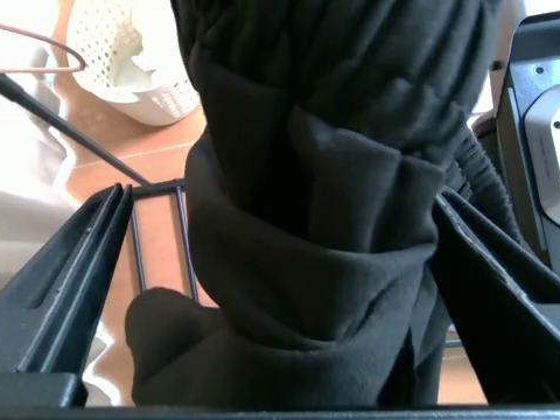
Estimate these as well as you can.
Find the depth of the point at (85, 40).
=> The camera is separated from the point at (85, 40) by 109.3 cm.
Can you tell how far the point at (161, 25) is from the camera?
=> From the lens, the point at (161, 25) is about 98.7 cm away.
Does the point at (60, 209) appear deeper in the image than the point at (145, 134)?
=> nope
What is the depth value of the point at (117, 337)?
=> The distance between the lens and the point at (117, 337) is 116.5 cm.
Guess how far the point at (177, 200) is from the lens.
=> Seen from the camera, the point at (177, 200) lies at a depth of 122.8 cm.
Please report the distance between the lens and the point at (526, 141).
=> The range from the camera to the point at (526, 141) is 38.1 cm.
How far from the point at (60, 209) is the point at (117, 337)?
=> The distance of the point at (117, 337) from the point at (60, 209) is about 44.2 cm.
